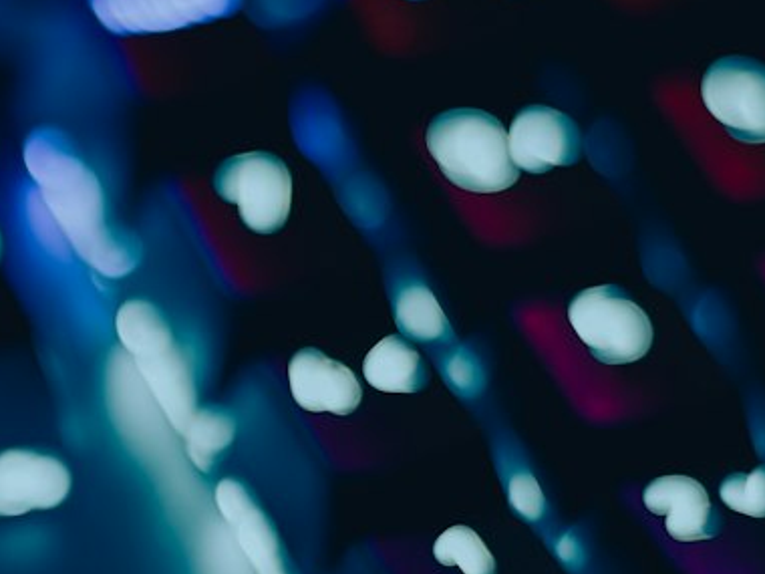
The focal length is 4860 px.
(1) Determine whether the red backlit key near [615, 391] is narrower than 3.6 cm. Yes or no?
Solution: Yes.
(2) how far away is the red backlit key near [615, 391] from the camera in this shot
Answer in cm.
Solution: Looks like 30.8 cm.
